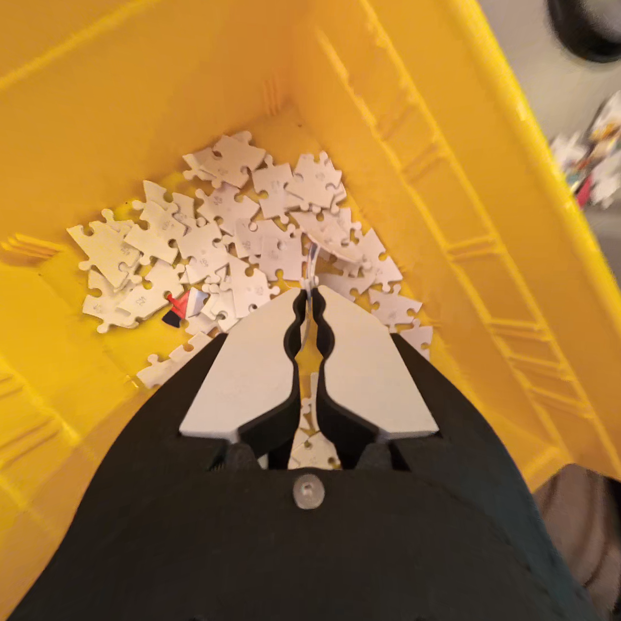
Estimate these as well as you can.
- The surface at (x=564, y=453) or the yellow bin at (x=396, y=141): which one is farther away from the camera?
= surface at (x=564, y=453)
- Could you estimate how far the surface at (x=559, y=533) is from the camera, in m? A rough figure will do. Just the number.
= 0.25
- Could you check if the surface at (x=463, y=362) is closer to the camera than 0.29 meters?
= yes
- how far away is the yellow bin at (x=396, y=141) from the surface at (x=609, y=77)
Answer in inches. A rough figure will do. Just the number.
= 9
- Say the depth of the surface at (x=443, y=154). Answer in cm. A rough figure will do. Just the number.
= 10
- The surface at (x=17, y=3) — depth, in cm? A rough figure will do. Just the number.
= 7
